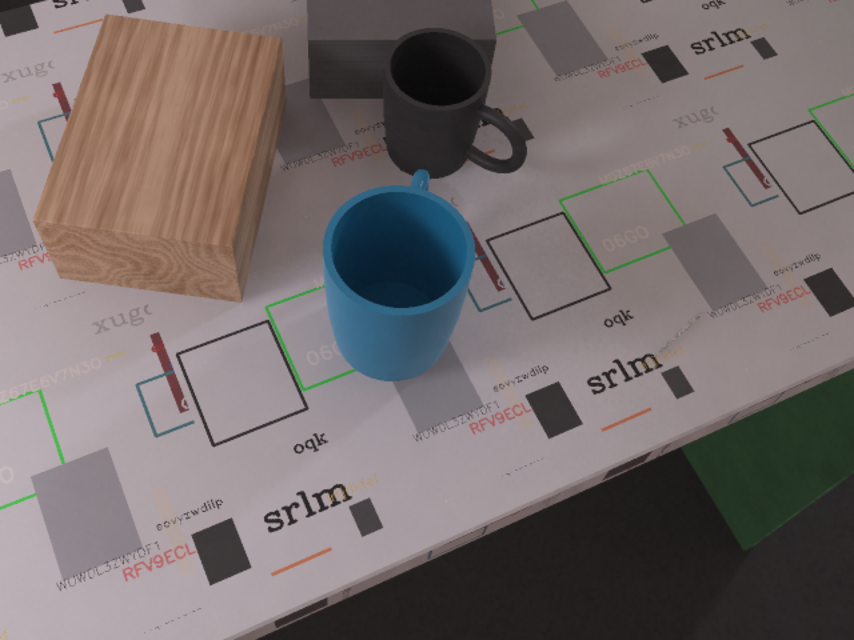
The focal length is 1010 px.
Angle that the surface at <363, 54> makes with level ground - 90 deg
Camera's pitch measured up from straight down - 28 deg
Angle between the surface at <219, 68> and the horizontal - 0 deg
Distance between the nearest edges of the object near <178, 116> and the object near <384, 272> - 6cm
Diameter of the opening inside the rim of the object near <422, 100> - 6cm
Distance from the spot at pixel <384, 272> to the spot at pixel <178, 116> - 17cm
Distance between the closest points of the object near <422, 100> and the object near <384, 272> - 4cm
